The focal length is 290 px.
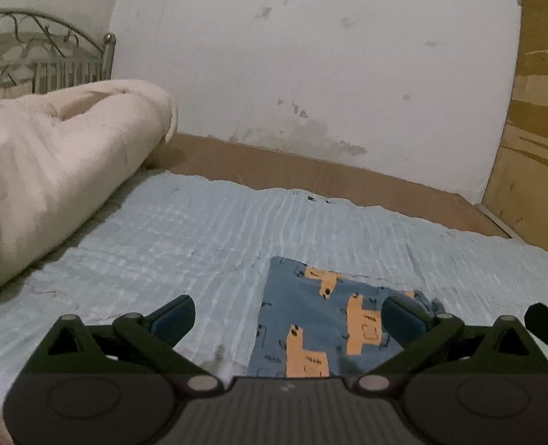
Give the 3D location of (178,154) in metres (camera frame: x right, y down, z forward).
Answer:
(-0.394, -0.278, 1.136)

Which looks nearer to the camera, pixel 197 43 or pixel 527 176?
pixel 527 176

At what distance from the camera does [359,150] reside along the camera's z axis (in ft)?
4.776

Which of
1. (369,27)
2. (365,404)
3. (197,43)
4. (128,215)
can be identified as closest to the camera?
(365,404)

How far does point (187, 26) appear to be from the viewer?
1.317 metres

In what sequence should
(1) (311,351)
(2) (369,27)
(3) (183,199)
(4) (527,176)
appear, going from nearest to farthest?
(1) (311,351) < (3) (183,199) < (4) (527,176) < (2) (369,27)

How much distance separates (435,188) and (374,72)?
28.35 inches

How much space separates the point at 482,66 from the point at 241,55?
4.348ft

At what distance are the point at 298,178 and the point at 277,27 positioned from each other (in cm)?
86.4

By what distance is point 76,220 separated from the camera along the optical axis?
40.1 cm

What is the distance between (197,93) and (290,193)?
1.090m

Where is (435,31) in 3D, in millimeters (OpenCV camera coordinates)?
(826, -1019, 1116)

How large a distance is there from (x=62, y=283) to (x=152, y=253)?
150 millimetres

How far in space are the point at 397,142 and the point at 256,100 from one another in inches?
30.40

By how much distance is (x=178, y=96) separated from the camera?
1.489 metres

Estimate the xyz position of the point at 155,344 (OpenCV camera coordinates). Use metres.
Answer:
(-0.036, 0.036, 0.078)

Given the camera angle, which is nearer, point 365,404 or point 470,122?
point 365,404

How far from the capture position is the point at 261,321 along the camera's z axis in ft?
0.899

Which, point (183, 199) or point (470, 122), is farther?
point (470, 122)

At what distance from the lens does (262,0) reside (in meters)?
1.215

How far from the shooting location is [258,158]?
1.254 metres

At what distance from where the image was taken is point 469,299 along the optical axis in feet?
1.322

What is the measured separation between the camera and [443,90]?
4.061ft
